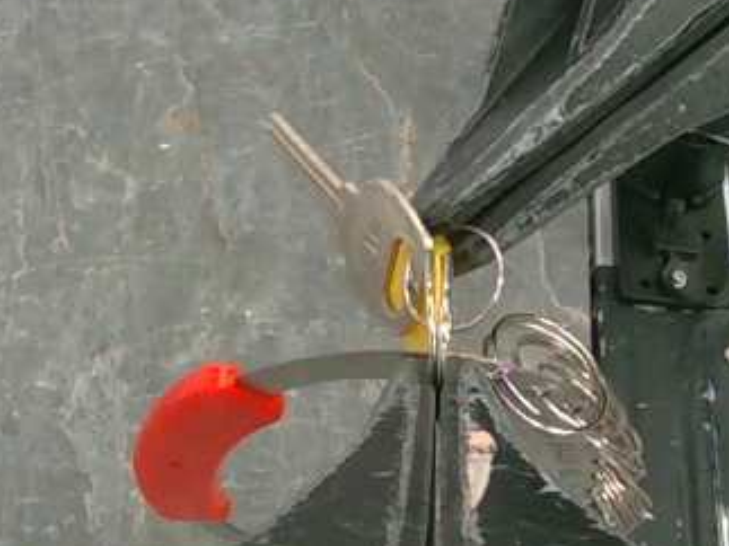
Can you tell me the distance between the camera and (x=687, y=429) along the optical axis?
0.515m

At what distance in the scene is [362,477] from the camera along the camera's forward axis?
0.099 m

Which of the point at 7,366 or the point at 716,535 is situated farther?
the point at 7,366

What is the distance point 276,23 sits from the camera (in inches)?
26.79

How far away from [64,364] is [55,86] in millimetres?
204

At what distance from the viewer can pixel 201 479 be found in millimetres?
188

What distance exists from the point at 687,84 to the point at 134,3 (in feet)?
1.970

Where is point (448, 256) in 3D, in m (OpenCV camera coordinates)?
(0.014, -0.003, 0.155)

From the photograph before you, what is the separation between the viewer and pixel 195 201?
0.592 m

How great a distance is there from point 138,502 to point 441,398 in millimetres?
394

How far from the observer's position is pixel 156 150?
61.4cm

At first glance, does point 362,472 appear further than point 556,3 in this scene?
No

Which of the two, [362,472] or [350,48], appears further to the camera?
[350,48]

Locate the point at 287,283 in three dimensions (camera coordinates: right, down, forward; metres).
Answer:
(-0.042, 0.006, 0.563)

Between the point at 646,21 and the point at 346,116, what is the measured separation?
1.634ft

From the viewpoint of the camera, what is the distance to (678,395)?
0.525 meters

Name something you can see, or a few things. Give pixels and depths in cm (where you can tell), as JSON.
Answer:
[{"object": "keyring", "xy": [206, 438]}, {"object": "key", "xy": [375, 224], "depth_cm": 16.2}]

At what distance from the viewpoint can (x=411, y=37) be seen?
0.677 metres
